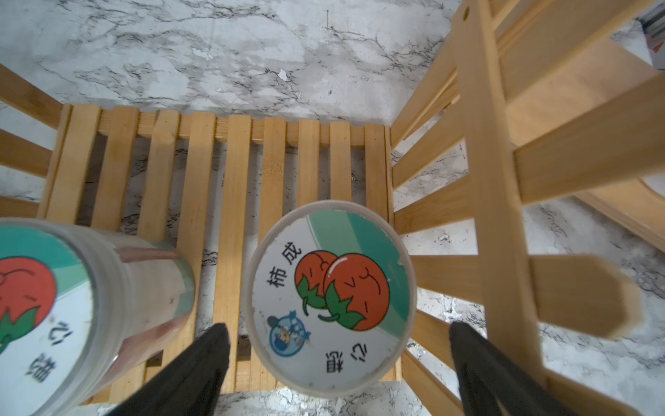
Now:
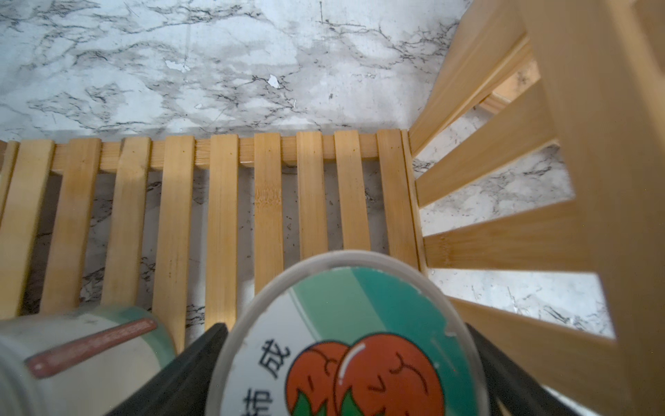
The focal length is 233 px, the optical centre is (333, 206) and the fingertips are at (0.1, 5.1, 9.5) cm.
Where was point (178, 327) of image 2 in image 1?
[197, 264]
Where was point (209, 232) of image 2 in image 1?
[224, 192]
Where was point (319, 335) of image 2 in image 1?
[320, 246]
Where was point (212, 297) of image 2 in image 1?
[224, 242]
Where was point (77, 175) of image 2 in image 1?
[120, 137]
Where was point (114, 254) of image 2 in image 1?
[147, 201]
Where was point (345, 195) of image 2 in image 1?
[335, 174]
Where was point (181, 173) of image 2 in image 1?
[204, 143]
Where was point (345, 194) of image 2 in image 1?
[335, 173]
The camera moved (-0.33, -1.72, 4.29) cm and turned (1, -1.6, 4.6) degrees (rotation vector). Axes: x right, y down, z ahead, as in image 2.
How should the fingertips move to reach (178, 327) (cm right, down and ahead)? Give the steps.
Same point in image 1: (197, 264)
Lens distortion: small
With the camera's turn undone = (197, 264) rotated by (-1, 1.6, -4.6) degrees = (210, 278)
Shift in y = 278 - 327 = -49 px
Pixels from centre = 278 - 206 = 72 px
Depth = (focal length * move down - pixels from centre * move ahead) / shift = (233 * (-1.72) - 72 * 4.29) / (-49) = (-400.76 - 308.88) / (-49) = -709.64 / (-49) = 14.5 cm
Right of the camera: about -9.7 cm
Down from the camera: about 7.0 cm
From the fingertips = (right, down, depth) - fingertips = (-9.7, 7.0, 14.5) - (0.1, 5.1, 9.5) = (-9.8, 1.9, 5.0) cm
Between the fingers? no
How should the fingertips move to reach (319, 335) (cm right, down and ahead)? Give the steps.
Same point in image 1: (320, 246)
Lens distortion: small
With the camera's turn undone = (320, 246) rotated by (-1, 1.6, -4.6) degrees = (330, 251)
Shift in y = 251 - 335 = -84 px
Pixels from centre = 251 - 206 = 45 px
Depth = (focal length * move down - pixels from centre * move ahead) / shift = (233 * (-1.72) - 45 * 4.29) / (-84) = (-400.76 - 193.05) / (-84) = -593.81 / (-84) = 7.1 cm
Right of the camera: about -0.5 cm
Down from the camera: about 3.7 cm
From the fingertips = (right, down, depth) - fingertips = (-0.5, 3.7, 7.1) - (0.1, 5.1, 9.5) = (-0.6, -1.4, -2.4) cm
Between the fingers? no
